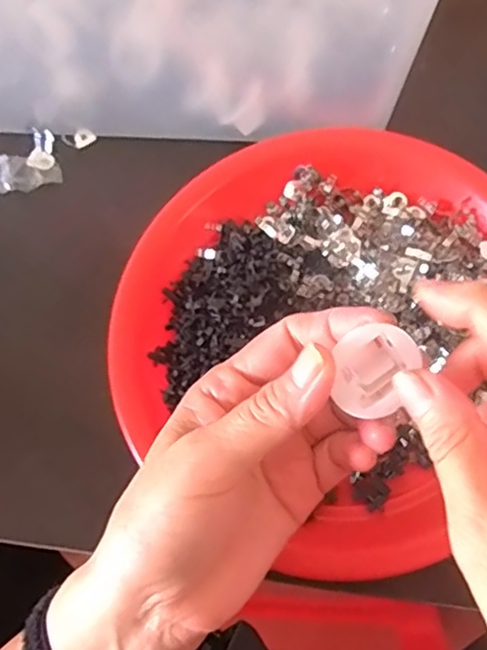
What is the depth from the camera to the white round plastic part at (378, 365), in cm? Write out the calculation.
Edge pixels: (378, 323), (378, 419)
Real size parallel to the image plane ≈ 3.3 cm
Size in pixels = 419 − 323 = 96 px
Focal length ≈ 620 px
Distance = focal length × real size / size in pixels = 620 × 3.3 / 96 = 21.3 cm
